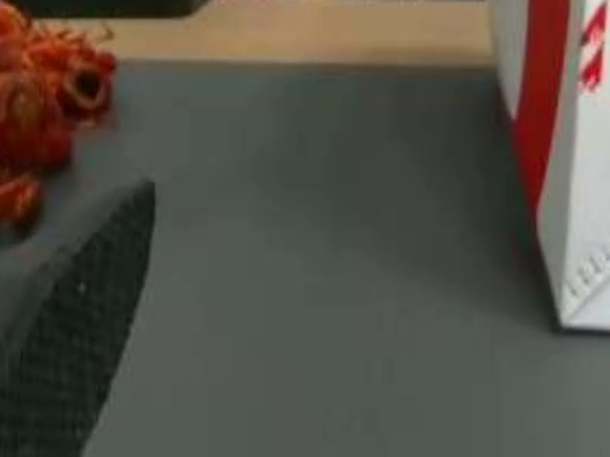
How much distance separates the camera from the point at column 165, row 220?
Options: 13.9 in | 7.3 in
13.9 in
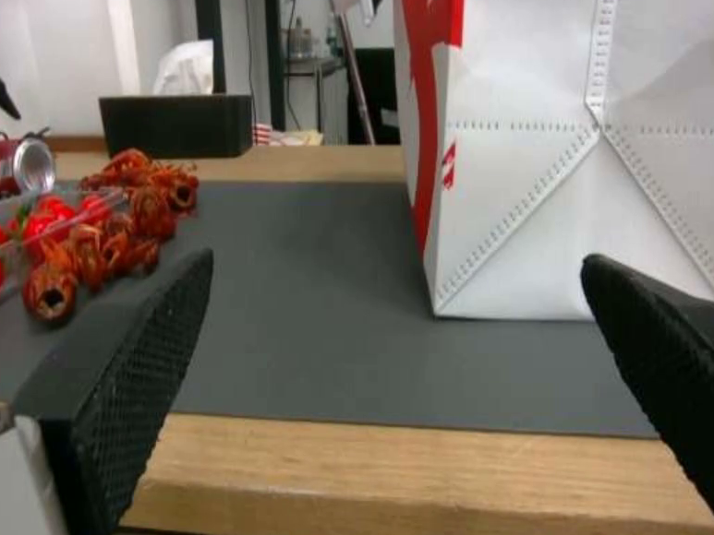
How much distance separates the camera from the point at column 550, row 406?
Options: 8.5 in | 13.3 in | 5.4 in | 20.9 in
8.5 in
